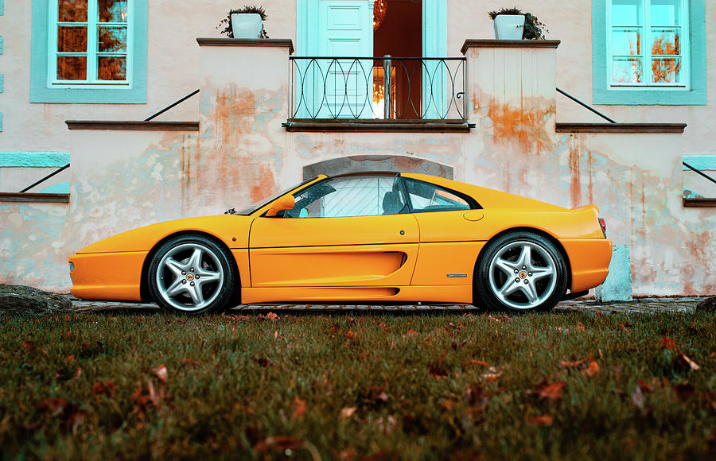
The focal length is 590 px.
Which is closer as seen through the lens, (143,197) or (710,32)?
(143,197)

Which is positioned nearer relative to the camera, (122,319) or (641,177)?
(122,319)

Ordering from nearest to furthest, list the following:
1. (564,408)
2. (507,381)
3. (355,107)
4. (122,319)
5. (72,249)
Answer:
1. (564,408)
2. (507,381)
3. (122,319)
4. (72,249)
5. (355,107)

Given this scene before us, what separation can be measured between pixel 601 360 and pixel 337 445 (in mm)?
1599

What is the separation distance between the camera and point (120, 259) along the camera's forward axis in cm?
515

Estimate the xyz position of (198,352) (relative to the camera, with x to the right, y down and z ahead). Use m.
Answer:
(-0.78, 0.60, 2.91)

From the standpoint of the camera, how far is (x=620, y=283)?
7.07m

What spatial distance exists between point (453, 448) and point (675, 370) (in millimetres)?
1429

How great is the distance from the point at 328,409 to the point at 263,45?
717cm

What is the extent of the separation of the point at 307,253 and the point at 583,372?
3027mm

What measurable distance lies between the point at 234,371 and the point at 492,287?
3128 millimetres

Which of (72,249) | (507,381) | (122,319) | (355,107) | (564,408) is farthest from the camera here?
(355,107)

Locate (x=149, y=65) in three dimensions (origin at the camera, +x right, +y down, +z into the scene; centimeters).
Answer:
(-377, -298, 1070)

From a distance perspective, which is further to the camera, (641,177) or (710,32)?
(710,32)

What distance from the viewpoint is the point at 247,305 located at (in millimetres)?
6754

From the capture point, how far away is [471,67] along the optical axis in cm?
832

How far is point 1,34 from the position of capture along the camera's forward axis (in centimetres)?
1062

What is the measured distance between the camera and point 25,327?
3.96 meters

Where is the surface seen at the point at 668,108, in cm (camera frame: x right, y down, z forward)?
(563, -221, 1074)

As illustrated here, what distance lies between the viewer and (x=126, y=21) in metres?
10.8

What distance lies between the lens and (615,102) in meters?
10.8

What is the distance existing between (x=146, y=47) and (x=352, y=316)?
8148 mm

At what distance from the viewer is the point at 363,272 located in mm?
5074
